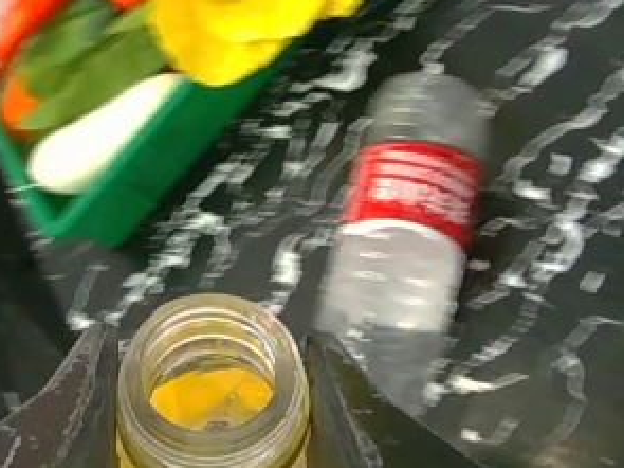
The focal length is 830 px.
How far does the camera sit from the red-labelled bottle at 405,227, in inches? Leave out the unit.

16.5

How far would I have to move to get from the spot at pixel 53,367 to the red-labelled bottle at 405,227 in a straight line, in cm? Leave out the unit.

21.0

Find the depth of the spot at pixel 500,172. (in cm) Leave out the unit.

46.8

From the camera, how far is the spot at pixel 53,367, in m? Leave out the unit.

0.257

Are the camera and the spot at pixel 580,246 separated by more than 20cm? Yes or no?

Yes.

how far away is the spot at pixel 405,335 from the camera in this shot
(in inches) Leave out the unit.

16.4

